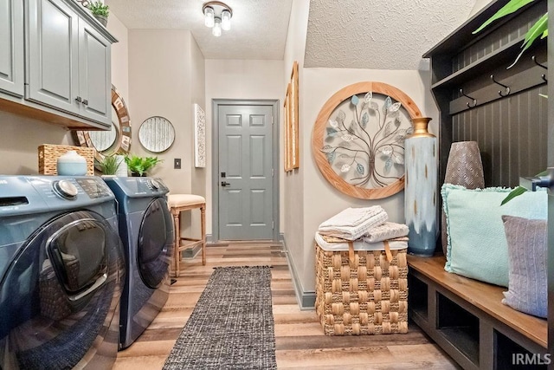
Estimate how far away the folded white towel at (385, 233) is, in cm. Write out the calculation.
Endpoints: (361, 238), (408, 228)
Real size ≈ 27.0 cm
Apparent size = √((408 - 361)² + (238 - 228)²) = 48 px
Focal length ≈ 280 px
Depth = focal length · real size / apparent size = 280 · 27.0 / 48 = 157.5 cm
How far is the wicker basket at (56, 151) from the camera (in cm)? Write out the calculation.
Endpoints: (37, 159), (94, 160)
Real size ≈ 31.9 cm
Apparent size = √((94 - 37)² + (160 - 159)²) = 57 px
Depth = focal length · real size / apparent size = 280 · 31.9 / 57 = 156.7 cm
